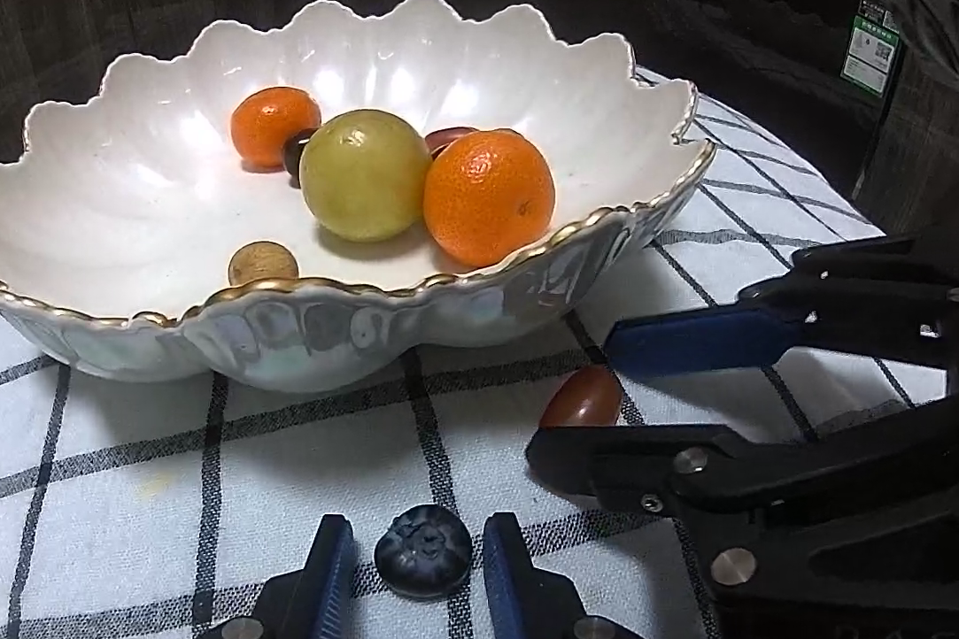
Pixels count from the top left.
far object the white scalloped bowl located at (107, 235) vs the dark blueberry located at (422, 555):
The white scalloped bowl
required jaw opening for the dark blueberry located at (422, 555):
0.8 in
range the dark blueberry located at (422, 555) to the white scalloped bowl located at (107, 235):
7.5 in
